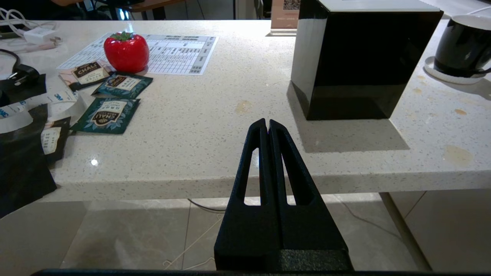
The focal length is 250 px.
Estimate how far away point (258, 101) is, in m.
0.431
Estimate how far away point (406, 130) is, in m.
0.372
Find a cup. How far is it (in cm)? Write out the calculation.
Pixel: (462, 50)
Edges: (462, 15), (462, 76)
Span in the image = 76 - 15 = 61 px
True span ≈ 11.1 cm
Distance from the camera = focal length · true span / span in the image = 250 · 11.1 / 61 = 45.5 cm
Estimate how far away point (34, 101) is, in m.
0.406
